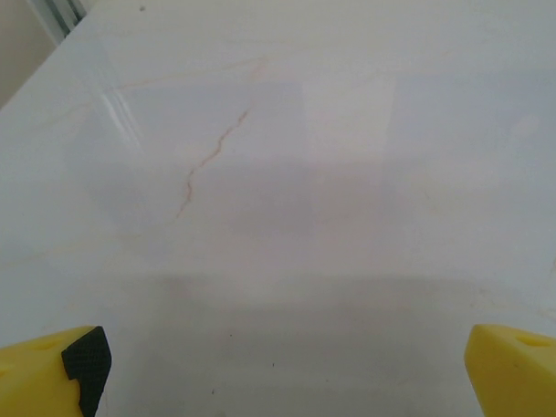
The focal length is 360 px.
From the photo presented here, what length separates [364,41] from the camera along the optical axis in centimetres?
28.3

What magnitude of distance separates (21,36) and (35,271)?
12.76 inches

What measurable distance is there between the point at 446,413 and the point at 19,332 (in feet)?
0.598

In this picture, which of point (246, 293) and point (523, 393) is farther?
point (246, 293)

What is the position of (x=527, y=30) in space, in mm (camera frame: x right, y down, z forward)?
(186, -132, 264)

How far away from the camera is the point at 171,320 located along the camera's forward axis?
0.157 metres

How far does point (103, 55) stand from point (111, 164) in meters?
0.158

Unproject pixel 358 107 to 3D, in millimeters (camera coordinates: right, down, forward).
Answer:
(52, -66, 233)

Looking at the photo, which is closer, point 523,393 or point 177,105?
point 523,393

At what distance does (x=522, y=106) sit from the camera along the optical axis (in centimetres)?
21.4

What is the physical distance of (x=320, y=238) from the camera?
0.174 metres

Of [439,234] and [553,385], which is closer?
[553,385]

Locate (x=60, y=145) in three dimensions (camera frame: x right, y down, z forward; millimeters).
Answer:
(-151, -44, 248)

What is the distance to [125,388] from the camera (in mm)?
142

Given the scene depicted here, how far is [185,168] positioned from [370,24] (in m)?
0.202

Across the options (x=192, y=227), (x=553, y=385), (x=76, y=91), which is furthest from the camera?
(x=76, y=91)

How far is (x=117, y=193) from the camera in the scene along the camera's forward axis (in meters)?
0.211

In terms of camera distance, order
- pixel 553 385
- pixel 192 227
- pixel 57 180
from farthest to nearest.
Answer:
pixel 57 180 → pixel 192 227 → pixel 553 385

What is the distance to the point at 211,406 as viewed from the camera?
13.4cm

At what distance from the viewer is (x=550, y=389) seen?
65 mm

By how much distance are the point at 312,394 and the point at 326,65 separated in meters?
0.224

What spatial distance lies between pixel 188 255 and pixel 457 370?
0.126m

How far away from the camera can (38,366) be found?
70 millimetres
